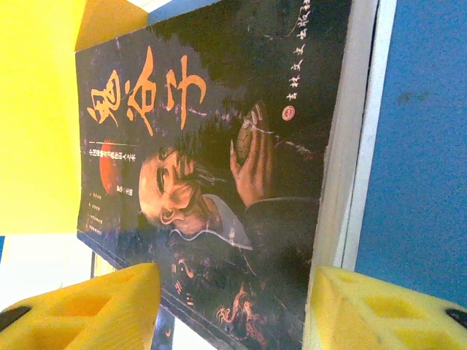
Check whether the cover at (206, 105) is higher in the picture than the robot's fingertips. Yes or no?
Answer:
Yes.
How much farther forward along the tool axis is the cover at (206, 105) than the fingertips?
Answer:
Something like 5.1 cm.
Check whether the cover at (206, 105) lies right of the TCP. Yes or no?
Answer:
No
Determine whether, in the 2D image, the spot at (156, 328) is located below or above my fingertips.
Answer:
In the 2D image, the spot at (156, 328) is below the fingertips.
